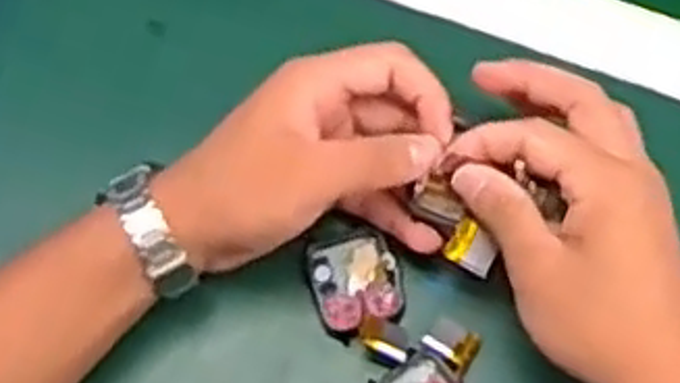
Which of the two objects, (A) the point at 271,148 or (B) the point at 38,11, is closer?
(A) the point at 271,148

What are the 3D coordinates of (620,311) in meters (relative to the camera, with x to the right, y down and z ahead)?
(0.102, 0.044, 0.433)

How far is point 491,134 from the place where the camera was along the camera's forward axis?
1.559ft

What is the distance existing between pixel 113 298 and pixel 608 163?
201mm

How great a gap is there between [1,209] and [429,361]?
21.4 centimetres

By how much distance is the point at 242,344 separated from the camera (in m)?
0.52

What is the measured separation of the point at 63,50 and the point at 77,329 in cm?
15.7

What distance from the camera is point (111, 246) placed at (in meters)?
0.48

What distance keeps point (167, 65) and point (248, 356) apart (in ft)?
0.51

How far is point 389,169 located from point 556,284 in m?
0.08

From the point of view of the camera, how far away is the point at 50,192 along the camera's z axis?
574 mm

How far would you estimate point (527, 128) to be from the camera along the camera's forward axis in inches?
18.55

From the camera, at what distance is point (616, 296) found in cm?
43.3

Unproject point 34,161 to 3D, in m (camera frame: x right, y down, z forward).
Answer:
(-0.143, -0.014, 0.571)

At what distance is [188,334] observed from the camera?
51.7 cm

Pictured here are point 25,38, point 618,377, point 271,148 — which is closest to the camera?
point 618,377

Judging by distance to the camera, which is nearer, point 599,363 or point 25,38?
point 599,363

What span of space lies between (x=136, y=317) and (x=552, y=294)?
17.0 centimetres

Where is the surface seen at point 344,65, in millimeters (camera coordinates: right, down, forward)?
(2, -51, 483)

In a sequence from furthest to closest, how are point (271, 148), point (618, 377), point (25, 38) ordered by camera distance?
point (25, 38) → point (271, 148) → point (618, 377)

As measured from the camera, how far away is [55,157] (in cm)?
57.4

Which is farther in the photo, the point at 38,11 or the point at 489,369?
the point at 38,11

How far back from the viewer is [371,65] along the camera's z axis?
484mm
